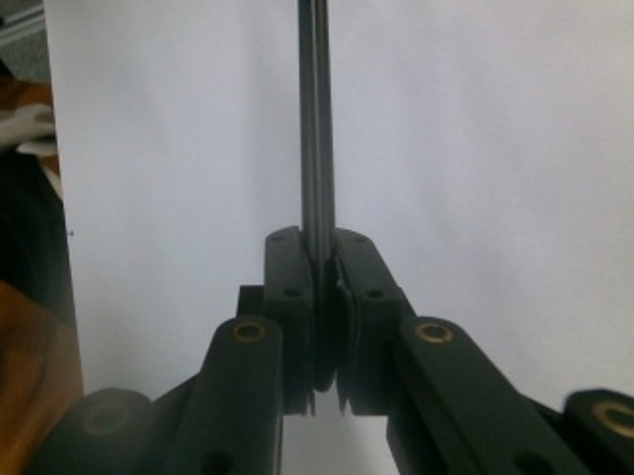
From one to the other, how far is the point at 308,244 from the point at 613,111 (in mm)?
152

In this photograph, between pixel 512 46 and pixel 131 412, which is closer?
pixel 131 412

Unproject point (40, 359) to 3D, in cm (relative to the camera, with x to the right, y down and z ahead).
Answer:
(-15.8, 7.0, 23.1)

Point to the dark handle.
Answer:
(316, 127)

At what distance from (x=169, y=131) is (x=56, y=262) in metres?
0.137

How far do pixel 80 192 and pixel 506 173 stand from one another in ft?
0.595

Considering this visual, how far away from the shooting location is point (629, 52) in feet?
0.618

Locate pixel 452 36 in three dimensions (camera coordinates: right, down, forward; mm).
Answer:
(60, -90, 198)

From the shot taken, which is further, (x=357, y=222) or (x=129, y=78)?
(x=129, y=78)

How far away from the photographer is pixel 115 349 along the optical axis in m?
0.163

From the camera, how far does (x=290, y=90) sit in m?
0.195

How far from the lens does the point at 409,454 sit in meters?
0.067

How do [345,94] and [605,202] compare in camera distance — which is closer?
[605,202]

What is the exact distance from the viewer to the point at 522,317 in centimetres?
15.8

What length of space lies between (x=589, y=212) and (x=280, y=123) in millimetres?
126

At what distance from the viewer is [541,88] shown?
7.33 inches

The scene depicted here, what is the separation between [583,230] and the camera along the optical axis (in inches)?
6.55

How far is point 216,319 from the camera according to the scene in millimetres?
165
